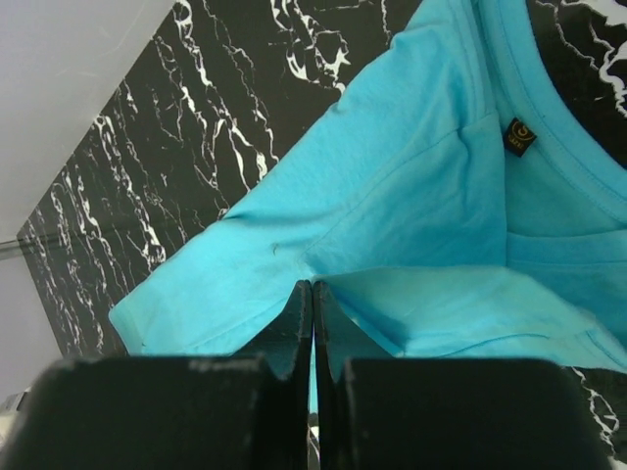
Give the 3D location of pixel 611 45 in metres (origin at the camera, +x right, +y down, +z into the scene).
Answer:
(0.147, -0.097, 0.190)

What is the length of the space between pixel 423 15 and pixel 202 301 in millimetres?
360

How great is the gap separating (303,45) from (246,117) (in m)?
0.084

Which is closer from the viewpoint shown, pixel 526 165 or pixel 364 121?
pixel 526 165

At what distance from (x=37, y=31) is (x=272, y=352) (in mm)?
416

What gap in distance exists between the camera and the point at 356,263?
0.979ft

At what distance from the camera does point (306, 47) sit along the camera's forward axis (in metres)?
0.294

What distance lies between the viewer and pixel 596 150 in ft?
0.649

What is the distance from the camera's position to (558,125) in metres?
0.206

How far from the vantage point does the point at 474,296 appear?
0.198 metres

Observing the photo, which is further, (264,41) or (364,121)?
(264,41)

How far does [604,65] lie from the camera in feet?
0.633

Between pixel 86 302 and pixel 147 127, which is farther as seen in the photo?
pixel 86 302

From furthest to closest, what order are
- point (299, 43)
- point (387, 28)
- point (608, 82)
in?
point (299, 43), point (387, 28), point (608, 82)

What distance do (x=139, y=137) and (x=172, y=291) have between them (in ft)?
0.630

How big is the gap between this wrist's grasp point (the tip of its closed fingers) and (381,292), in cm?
6.5

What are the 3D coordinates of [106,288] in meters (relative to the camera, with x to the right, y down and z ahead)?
(-0.336, 0.078, 0.605)

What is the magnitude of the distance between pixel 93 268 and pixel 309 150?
487 mm

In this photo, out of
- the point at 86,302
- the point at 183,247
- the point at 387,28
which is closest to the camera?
the point at 387,28

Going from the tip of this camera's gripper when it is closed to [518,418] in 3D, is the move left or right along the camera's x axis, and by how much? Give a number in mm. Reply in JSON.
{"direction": "right", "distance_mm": 18}

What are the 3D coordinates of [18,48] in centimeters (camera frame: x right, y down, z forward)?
(-27.8, -17.7, 35.2)

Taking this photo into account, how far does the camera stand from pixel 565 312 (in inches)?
7.84

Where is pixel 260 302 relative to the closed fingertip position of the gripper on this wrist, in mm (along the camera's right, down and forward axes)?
(-55, 43, 234)

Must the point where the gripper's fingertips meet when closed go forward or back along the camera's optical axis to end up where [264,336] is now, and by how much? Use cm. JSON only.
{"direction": "back", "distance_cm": 5.8}

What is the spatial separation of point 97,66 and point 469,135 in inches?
15.82

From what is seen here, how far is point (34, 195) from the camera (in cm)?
66.8

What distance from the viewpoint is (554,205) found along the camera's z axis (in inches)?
8.56
